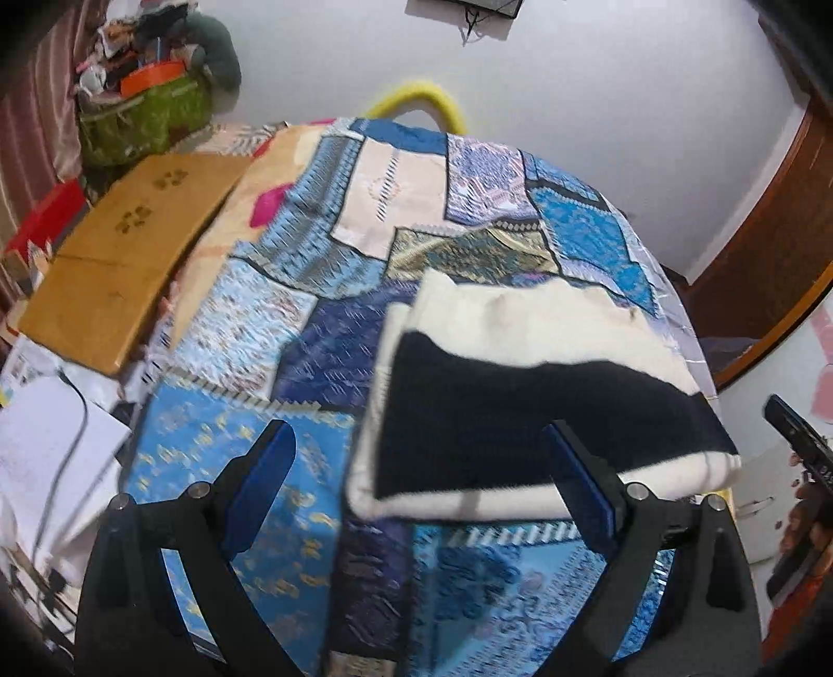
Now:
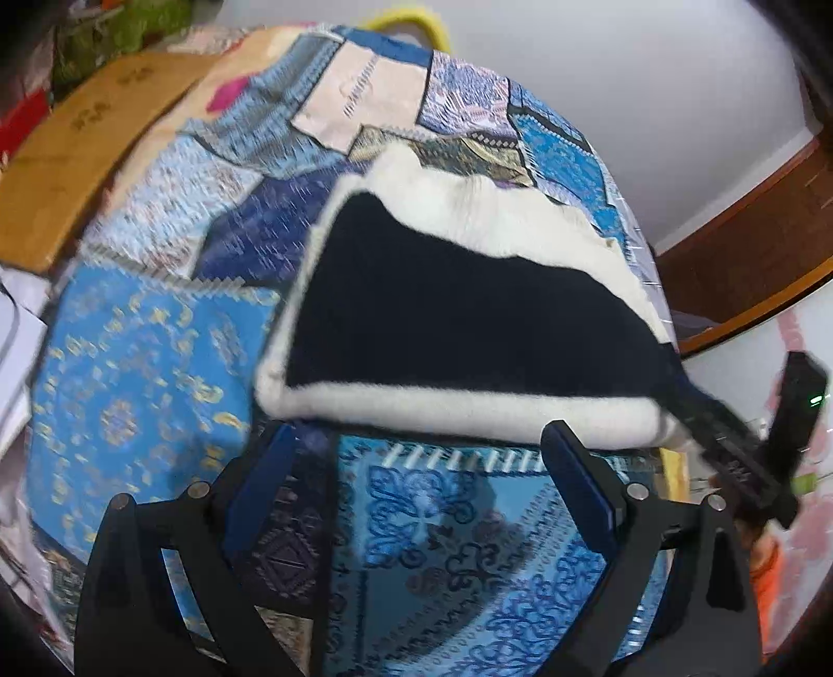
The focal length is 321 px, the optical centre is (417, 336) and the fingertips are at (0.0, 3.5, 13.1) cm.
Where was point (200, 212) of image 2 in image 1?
[268, 338]
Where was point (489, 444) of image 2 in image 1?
[532, 522]
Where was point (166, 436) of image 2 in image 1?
[267, 532]
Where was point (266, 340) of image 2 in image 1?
[349, 458]
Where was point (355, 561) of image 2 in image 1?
[429, 616]
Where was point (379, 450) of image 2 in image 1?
[445, 535]
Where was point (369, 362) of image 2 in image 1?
[436, 473]
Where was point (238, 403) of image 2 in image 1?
[329, 505]
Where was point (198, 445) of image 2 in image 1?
[298, 538]
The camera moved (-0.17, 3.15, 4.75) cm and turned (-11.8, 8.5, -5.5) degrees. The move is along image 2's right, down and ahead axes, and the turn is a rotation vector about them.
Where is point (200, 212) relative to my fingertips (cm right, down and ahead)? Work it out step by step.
Match in image 1: (268, 338)
Lens distortion: too large to triangulate
Estimated depth ≈ 19.6 cm
Right of the camera ≈ -17.0 cm
Down from the camera ≈ -9.8 cm
Offset = (right, down, depth) − fingertips = (-17.0, -9.8, 19.6) − (0.0, 3.5, 13.1) = (-17.0, -13.3, 6.5) cm
If I closed now, would that point be between the fingertips? no
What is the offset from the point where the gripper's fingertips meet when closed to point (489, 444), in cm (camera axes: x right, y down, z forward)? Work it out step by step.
Match in image 1: (532, 522)
Lens distortion: too large to triangulate
Estimated depth ≈ 16.1 cm
Right of the camera ≈ 3.9 cm
Down from the camera ≈ 5.7 cm
Offset = (right, down, depth) − fingertips = (3.9, 5.7, 16.1) − (0.0, 3.5, 13.1) = (3.9, 2.2, 3.0) cm
If I closed now, would that point be between the fingertips? no
